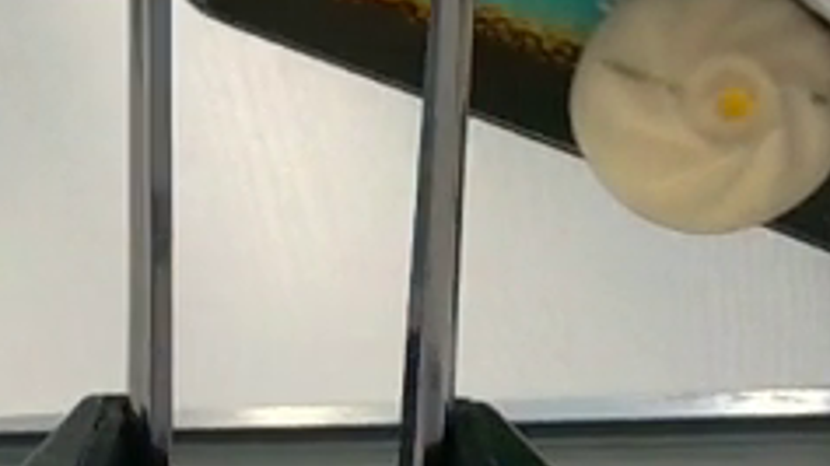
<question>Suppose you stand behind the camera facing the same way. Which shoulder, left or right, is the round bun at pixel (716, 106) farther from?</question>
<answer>left</answer>
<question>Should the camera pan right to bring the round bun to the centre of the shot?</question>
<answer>yes</answer>
